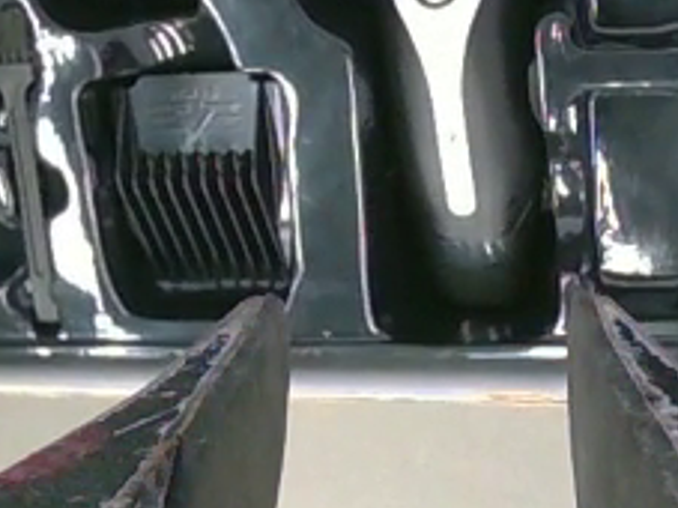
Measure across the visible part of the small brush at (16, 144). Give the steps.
Actual size ~ 8.2 cm
Edges: (4, 3), (33, 325)
Size in pixels = sqrt((33 - 4)**2 + (325 - 3)**2) = 323 px
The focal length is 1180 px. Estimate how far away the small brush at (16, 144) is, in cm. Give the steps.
Distance = focal length * actual size / size in pixels = 1180 * 8.2 / 323 = 30.0 cm
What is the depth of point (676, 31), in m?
0.259
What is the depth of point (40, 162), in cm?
29.0
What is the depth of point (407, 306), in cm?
28.4
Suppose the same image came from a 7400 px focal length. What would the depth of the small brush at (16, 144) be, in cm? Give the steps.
Distance = focal length * actual size / size in pixels = 7400 * 8.2 / 323 = 187.9 cm
